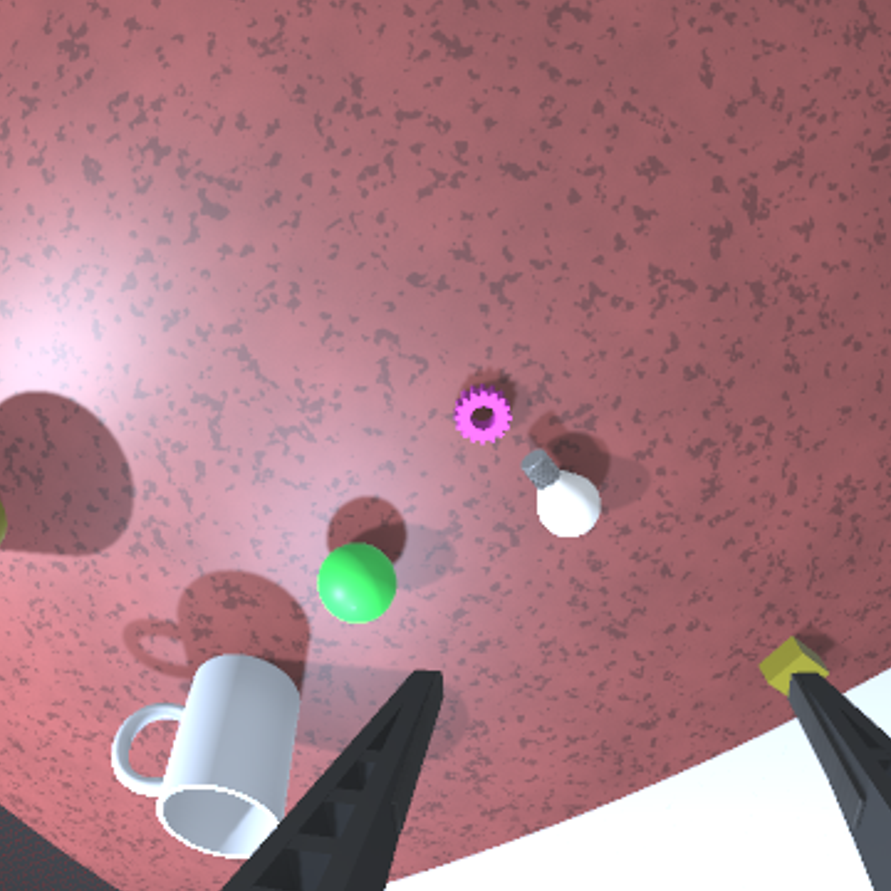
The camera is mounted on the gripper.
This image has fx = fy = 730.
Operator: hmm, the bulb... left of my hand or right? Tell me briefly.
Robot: The bulb is positioned to the gripper's left.
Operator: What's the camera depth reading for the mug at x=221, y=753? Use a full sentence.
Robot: The distance from the camera to the mug at x=221, y=753 is 322mm.
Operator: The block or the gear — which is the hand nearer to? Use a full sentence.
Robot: Of the gear and the block, the fingertips are closer to the gear.
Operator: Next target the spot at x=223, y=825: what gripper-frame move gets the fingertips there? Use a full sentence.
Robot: The TCP reaches the spot at x=223, y=825 after a tool-frame translation of 200mm left, 214mm down and 193mm forward.
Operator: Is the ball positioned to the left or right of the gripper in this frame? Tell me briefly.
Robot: The ball is positioned to the gripper's left.
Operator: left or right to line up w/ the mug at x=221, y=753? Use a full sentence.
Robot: With the gripper as reference, the mug at x=221, y=753 sits to the left.
